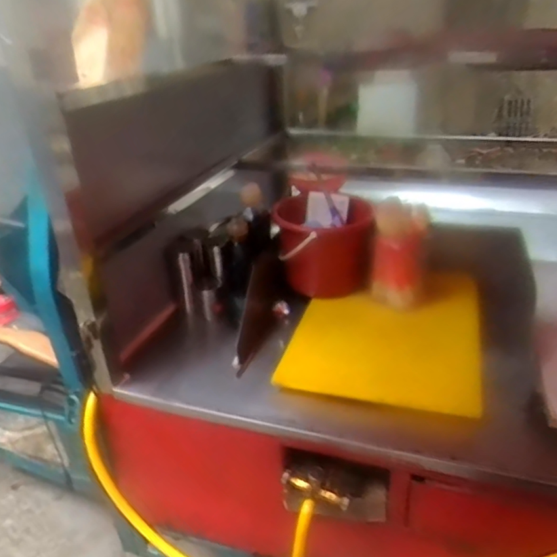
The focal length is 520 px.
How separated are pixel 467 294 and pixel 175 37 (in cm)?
123.3

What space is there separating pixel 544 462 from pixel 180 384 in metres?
0.606

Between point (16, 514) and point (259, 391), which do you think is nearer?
point (259, 391)

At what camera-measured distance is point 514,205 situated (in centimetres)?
181.6

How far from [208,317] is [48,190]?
46.1 cm

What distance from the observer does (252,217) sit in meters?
1.060

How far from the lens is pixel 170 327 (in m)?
1.214

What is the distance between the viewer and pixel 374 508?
2.807 feet

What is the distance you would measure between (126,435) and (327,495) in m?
0.386

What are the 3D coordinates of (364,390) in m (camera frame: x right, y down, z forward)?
(0.167, 0.219, 1.020)

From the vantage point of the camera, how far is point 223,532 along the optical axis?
101.5cm

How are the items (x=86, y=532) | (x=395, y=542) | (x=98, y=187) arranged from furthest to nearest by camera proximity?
(x=86, y=532)
(x=98, y=187)
(x=395, y=542)

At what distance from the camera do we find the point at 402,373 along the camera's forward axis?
0.996 metres

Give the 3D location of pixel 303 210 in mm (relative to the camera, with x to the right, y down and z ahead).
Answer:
(55, -153, 1167)

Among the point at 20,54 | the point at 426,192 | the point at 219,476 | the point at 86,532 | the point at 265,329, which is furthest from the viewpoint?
the point at 426,192

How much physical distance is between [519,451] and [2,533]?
5.181 feet

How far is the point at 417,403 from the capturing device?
0.976 m

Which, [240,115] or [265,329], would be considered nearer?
[265,329]

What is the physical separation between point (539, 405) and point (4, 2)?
3.186 feet

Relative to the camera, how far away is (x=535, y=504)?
733mm

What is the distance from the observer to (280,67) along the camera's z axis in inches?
58.94

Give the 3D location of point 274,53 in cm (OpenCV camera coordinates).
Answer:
(-1.0, -65.5, 151.8)
